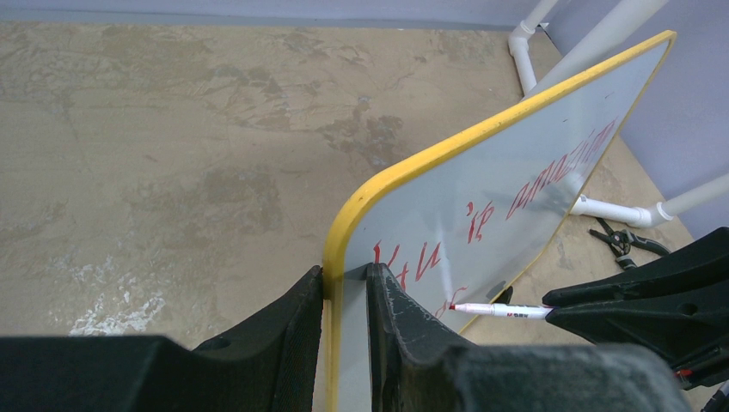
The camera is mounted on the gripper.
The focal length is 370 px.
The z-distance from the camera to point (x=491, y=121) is 0.156 metres.
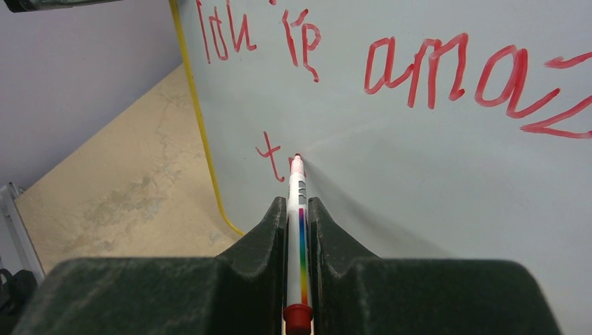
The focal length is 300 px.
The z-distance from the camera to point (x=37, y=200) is 0.470 metres.
